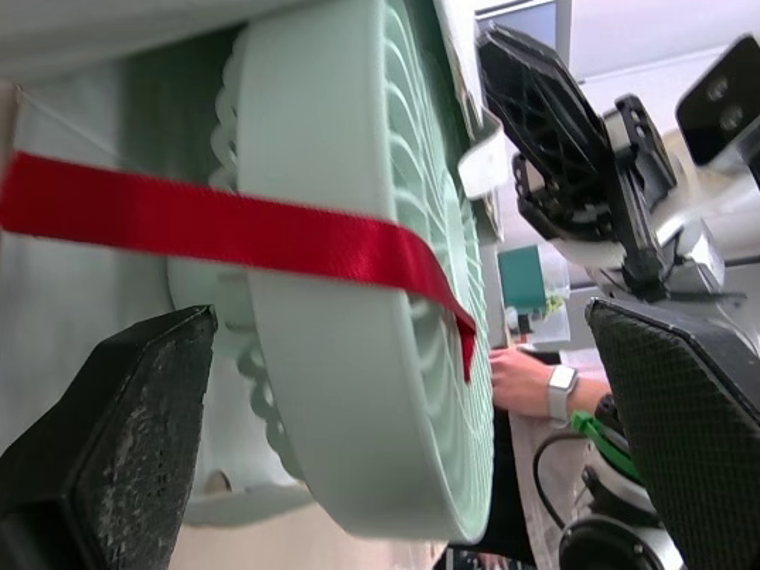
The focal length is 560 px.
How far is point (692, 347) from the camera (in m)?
0.072
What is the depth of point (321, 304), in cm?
7.6
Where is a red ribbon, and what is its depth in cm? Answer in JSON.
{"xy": [51, 198], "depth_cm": 7.3}
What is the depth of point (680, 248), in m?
0.248
